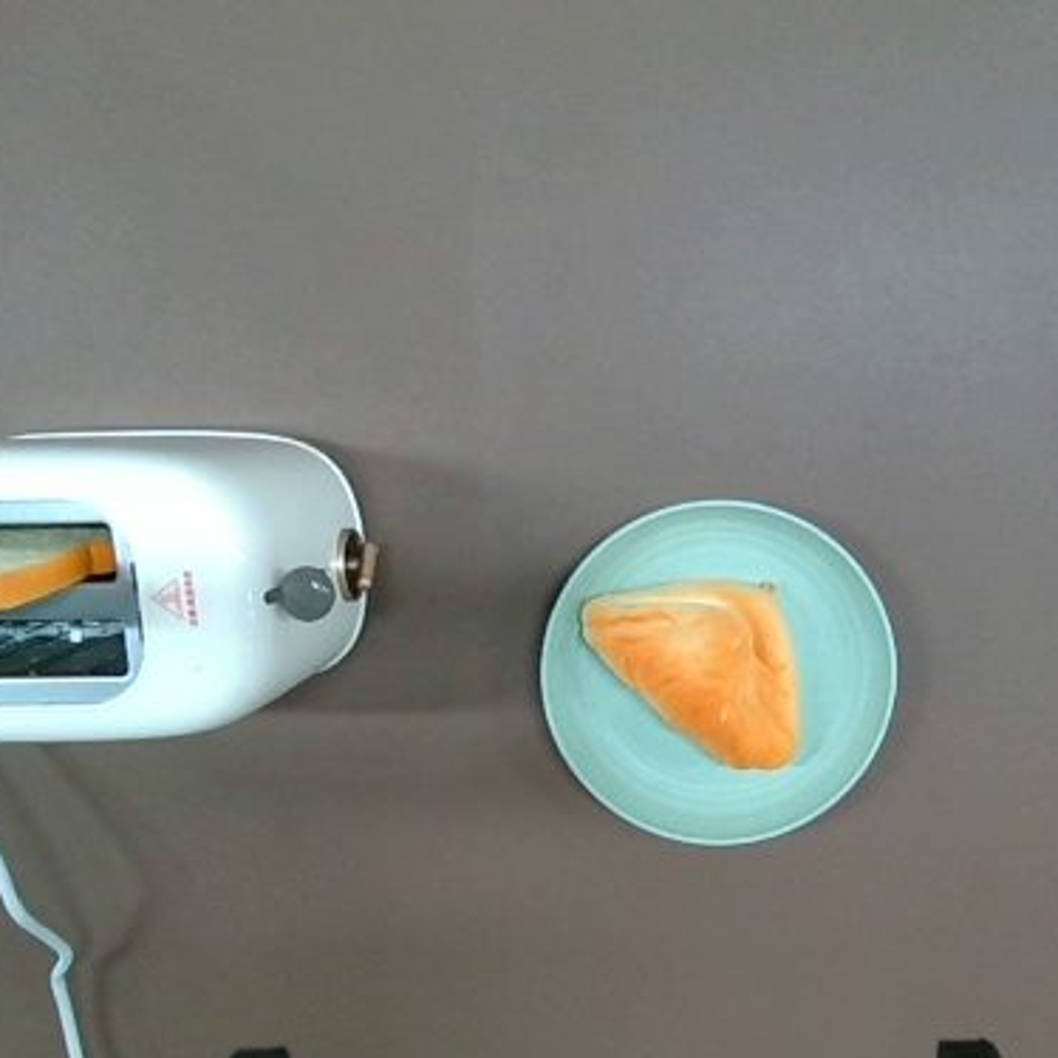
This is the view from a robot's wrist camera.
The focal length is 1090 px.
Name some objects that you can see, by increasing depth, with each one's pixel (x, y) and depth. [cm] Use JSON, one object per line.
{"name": "bread slice", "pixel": [714, 660], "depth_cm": 58.2}
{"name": "light green plate", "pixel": [649, 776], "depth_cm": 63.7}

